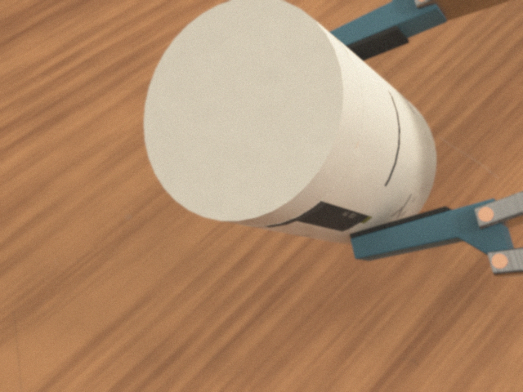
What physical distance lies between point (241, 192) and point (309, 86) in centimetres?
3.4

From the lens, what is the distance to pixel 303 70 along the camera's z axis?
0.619 ft

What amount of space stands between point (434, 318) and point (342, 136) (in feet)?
0.818

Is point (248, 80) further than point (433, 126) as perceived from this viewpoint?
No

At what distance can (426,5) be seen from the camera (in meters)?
0.239

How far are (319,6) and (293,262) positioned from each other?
0.247 metres

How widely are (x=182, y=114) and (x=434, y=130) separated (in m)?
0.323

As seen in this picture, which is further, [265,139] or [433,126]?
[433,126]

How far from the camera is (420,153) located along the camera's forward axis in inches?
9.74

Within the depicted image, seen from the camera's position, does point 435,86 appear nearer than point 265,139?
No

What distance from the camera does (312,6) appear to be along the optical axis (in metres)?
0.574

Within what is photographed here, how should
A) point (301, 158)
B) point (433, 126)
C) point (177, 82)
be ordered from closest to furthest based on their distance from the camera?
point (301, 158)
point (177, 82)
point (433, 126)

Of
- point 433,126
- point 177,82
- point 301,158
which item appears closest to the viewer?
point 301,158

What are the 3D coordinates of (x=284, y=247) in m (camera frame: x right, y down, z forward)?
(0.014, 0.031, 0.433)

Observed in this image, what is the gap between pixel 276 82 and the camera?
0.192 metres

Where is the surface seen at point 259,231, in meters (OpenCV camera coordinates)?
(-0.001, 0.022, 0.440)

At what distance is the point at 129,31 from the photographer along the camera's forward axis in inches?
21.72

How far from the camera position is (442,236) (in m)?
0.228

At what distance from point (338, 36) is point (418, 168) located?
56mm

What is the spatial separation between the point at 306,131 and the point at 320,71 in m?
0.016

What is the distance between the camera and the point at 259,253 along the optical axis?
43.0 cm

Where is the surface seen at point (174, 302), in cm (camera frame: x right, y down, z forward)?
(-5.1, 6.2, 40.9)

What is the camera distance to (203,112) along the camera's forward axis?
0.202 m
